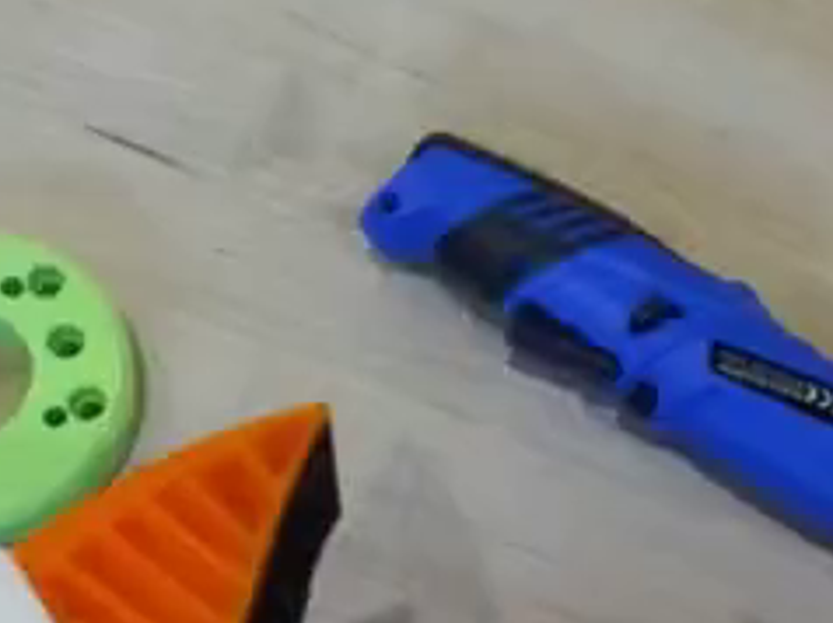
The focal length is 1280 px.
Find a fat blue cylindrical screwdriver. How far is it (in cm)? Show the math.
Location: (652, 348)
Endpoints: (618, 417), (708, 271)
Size in the image = sqrt((708 - 618)^2 + (417 - 271)^2) = 172 px
Actual size ≈ 5.1 cm
Depth = focal length * actual size / size in the image = 1280 * 5.1 / 172 = 38.0 cm
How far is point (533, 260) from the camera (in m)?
0.375
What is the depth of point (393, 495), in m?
0.378
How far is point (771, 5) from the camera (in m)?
0.472
